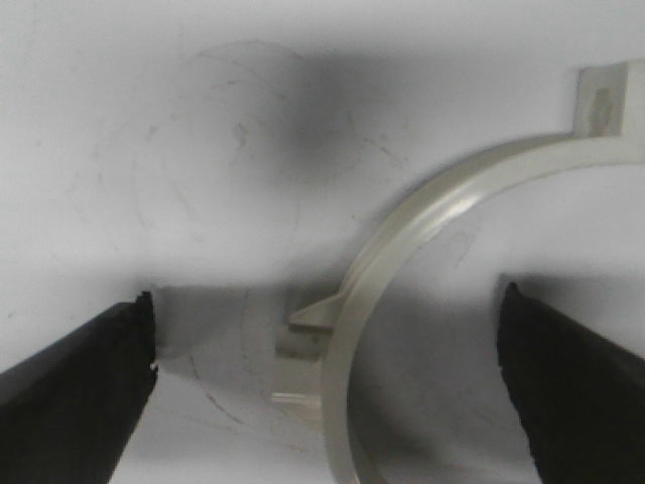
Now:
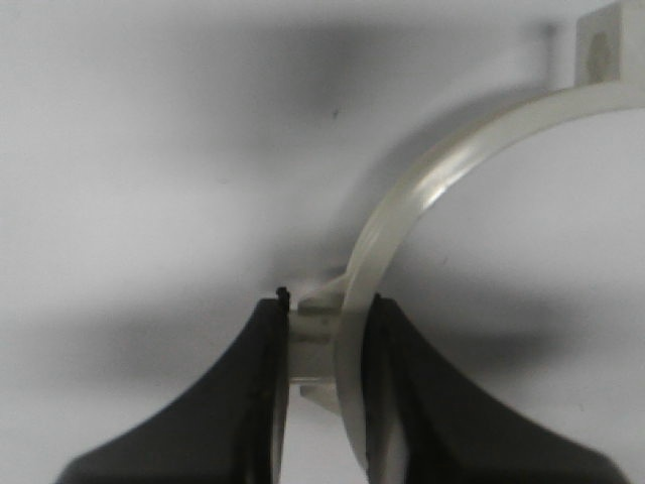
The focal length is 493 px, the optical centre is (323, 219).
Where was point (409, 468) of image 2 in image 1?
on the gripper
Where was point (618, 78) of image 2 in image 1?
moved
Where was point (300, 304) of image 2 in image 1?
on the gripper
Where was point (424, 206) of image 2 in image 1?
moved
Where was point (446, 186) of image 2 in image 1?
moved
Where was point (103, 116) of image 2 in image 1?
out of view
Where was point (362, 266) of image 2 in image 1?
moved
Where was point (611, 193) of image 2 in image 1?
out of view
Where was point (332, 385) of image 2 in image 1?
moved
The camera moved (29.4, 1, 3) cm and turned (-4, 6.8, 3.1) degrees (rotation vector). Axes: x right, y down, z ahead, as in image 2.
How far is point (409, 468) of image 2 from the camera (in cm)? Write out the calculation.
Match in image 1: it moves with the camera, so can't triangulate
Depth ~ 7.0 cm
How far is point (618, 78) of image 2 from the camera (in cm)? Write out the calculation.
Match in image 1: it moved, so can't triangulate
Depth ~ 10.9 cm
